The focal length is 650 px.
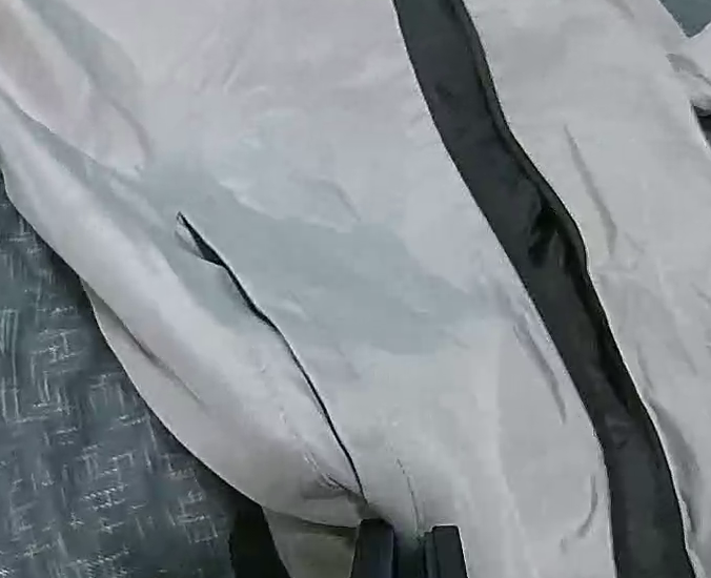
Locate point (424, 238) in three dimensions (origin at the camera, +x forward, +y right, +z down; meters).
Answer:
(0.272, 0.029, -0.022)

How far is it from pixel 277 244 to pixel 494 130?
0.16m

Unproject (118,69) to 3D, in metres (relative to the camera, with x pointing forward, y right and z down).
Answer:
(0.256, -0.103, -0.097)

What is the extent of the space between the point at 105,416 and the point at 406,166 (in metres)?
0.17

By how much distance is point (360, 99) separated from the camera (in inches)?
12.06

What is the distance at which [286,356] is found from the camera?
187mm

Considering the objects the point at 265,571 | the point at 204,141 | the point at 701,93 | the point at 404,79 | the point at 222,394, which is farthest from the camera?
the point at 701,93

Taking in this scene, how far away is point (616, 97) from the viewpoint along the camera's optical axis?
14.49 inches

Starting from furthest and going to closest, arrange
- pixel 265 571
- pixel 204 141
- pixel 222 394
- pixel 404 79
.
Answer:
pixel 404 79 > pixel 204 141 > pixel 265 571 > pixel 222 394

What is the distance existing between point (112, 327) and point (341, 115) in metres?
0.15

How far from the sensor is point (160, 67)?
0.27 metres

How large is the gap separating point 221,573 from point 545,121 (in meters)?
0.29

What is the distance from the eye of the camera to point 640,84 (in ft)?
1.24

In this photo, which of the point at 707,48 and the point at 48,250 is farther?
the point at 707,48

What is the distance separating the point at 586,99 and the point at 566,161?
0.183ft

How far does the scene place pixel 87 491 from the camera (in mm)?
213

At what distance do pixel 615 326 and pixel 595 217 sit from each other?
0.214 feet

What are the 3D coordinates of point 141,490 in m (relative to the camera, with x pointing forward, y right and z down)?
(0.220, -0.080, 0.072)

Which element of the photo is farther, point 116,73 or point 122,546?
point 116,73

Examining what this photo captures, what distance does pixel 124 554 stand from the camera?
0.21 metres

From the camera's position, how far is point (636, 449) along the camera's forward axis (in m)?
0.26

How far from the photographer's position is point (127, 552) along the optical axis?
0.21 metres

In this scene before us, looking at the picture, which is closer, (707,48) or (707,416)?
(707,416)
